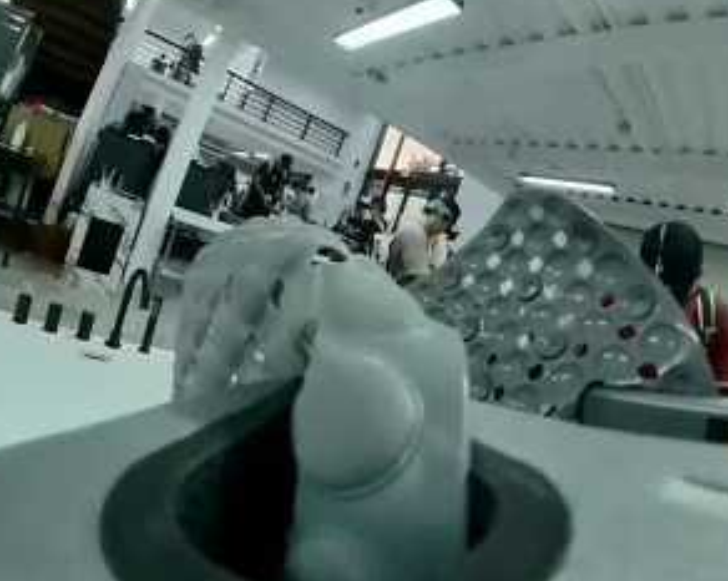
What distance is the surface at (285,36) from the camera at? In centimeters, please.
301.6 centimeters
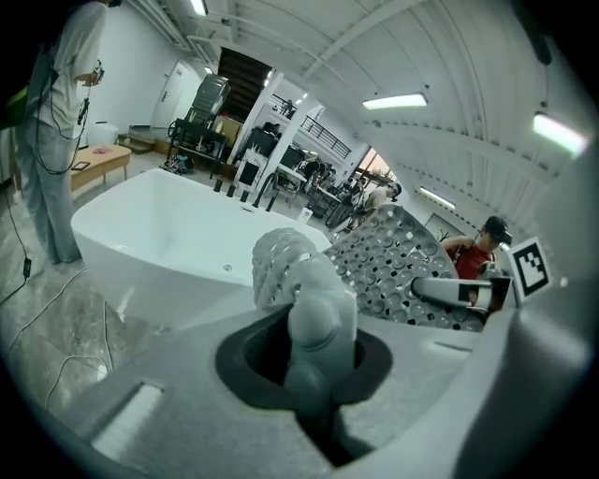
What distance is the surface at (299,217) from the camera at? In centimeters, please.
118.5 centimeters
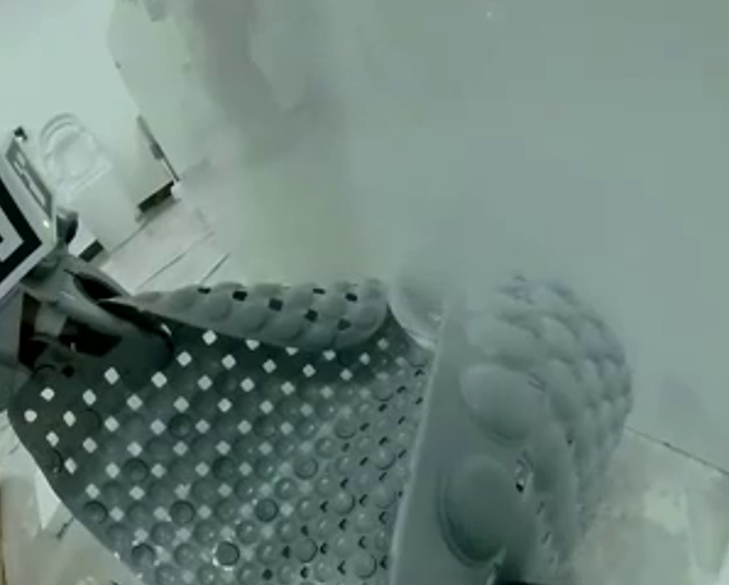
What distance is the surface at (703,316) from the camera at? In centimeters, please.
15.2 centimeters
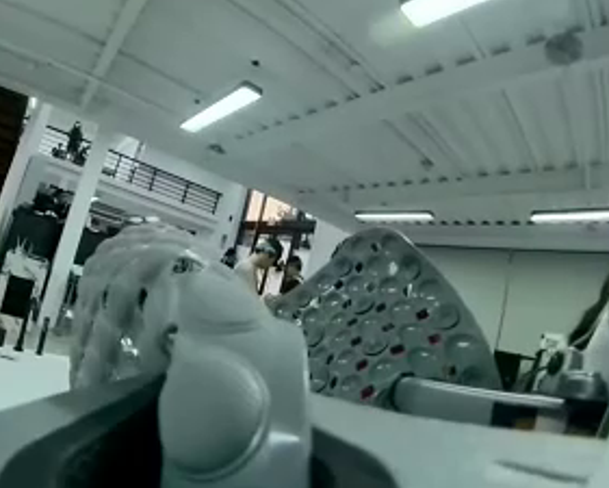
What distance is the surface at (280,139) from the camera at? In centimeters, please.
335.6 centimeters
